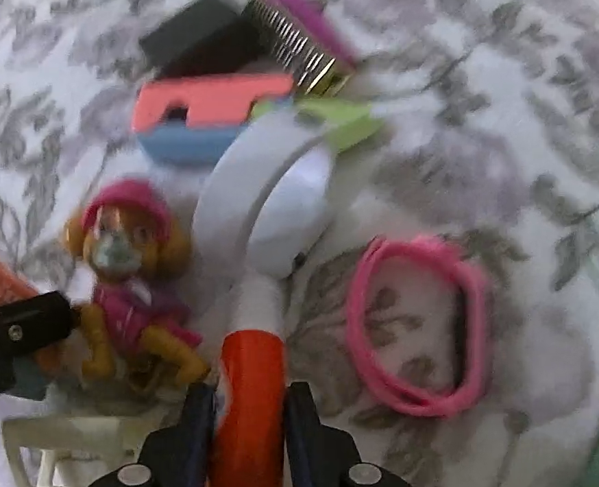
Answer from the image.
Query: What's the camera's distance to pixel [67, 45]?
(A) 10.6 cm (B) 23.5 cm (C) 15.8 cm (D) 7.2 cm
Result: B
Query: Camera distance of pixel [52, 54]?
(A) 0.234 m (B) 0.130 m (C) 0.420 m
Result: A
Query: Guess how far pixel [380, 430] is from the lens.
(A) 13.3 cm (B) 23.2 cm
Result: A
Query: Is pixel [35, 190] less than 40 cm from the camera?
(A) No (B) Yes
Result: B
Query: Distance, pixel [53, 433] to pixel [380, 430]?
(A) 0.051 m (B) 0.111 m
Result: B
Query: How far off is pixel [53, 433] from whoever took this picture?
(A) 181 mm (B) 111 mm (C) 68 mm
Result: B
